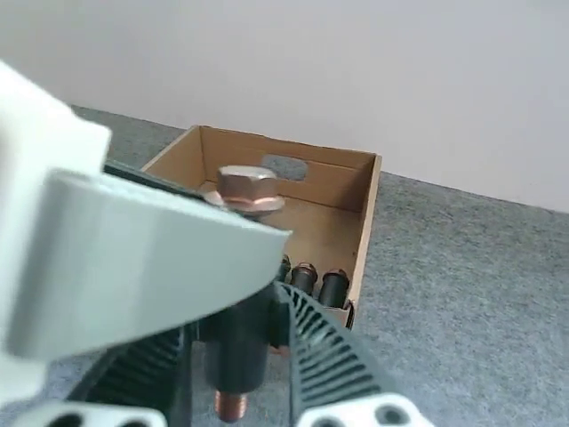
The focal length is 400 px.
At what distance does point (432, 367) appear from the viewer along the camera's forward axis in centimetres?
26.6

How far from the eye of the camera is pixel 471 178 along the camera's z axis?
0.428 m

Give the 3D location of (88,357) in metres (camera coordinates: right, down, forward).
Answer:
(-0.135, 0.096, 0.269)

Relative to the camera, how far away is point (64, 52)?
1.710 ft

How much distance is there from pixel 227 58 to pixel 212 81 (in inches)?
1.38

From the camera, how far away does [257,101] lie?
1.523 feet

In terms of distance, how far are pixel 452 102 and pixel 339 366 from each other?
1.203 ft

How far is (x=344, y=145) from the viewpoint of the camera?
0.456 m

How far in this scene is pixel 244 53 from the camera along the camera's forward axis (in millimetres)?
438

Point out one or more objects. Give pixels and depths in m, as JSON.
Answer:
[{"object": "black sleeve", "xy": [239, 342], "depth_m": 0.109}]

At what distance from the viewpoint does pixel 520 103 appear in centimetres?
37.4

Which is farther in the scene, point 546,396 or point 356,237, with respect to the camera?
point 356,237

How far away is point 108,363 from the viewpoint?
0.084m

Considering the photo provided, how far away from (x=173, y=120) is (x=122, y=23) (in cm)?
12.2

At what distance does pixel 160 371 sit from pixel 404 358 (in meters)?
0.223

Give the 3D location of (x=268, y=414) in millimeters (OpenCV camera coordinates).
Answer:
(-13, 119, 240)

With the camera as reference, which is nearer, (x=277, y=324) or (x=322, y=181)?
(x=277, y=324)

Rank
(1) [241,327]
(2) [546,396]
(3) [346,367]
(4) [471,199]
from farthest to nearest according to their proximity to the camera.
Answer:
(4) [471,199]
(2) [546,396]
(1) [241,327]
(3) [346,367]
